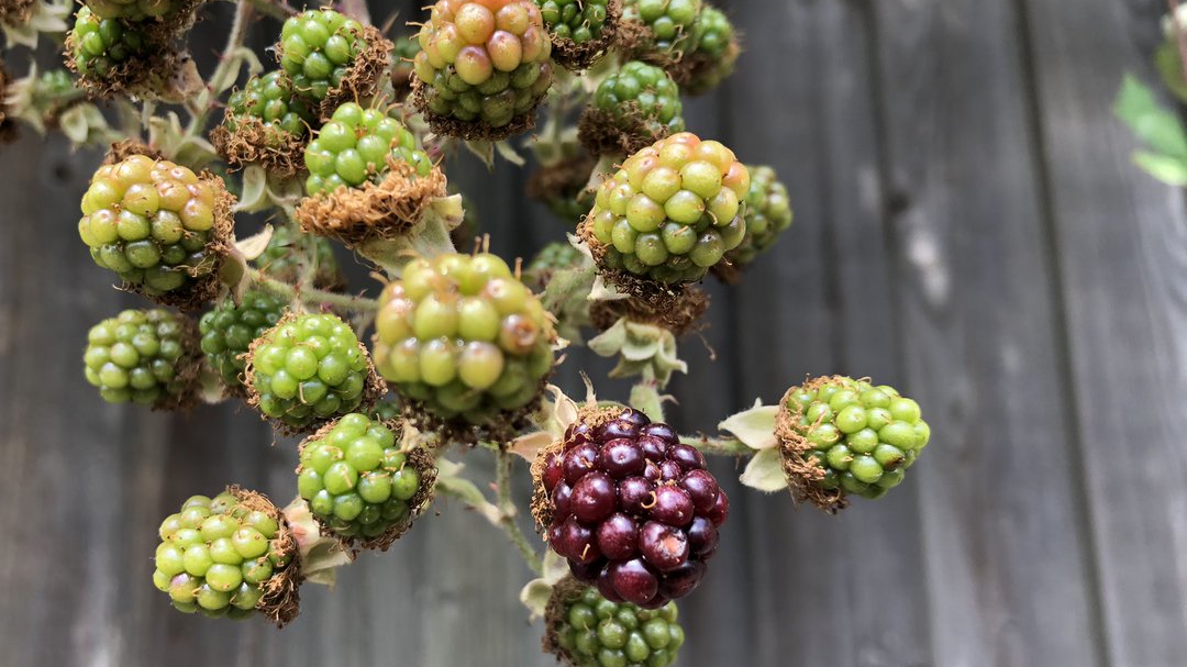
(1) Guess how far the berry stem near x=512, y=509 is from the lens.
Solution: 13.0 cm
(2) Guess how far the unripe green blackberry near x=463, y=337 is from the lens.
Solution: 9.0 cm
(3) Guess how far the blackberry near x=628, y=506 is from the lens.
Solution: 10.5 cm
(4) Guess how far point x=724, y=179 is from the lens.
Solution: 10.3 cm
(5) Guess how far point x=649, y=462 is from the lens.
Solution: 10.7 cm
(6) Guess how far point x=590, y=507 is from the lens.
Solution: 10.5 cm
